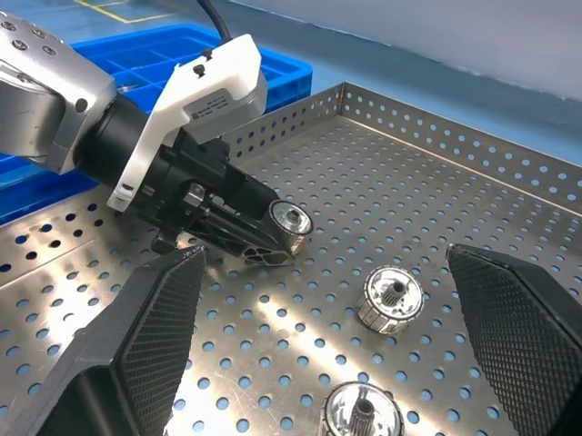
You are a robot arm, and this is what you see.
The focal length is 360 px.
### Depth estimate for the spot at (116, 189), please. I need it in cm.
19.1cm

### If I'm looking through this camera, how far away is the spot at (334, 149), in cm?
39.8cm

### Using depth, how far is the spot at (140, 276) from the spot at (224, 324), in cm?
16.1cm

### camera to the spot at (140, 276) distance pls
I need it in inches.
3.0in

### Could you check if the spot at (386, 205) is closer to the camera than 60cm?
yes

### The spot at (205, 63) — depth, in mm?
177mm

